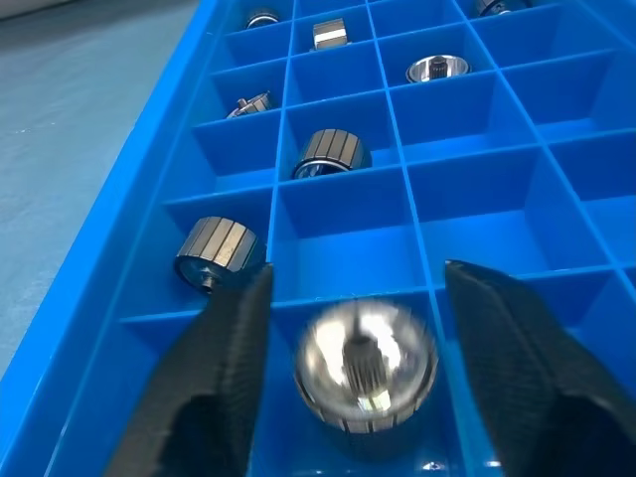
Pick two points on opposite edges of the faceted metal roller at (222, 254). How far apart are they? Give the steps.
True size ≈ 3.4 cm
Edges: (201, 290), (241, 223)
Size in the image = sqrt((241 - 201)^2 + (290 - 223)^2) = 78 px
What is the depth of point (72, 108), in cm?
35.8
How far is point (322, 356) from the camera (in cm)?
10.6
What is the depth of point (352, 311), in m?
0.11
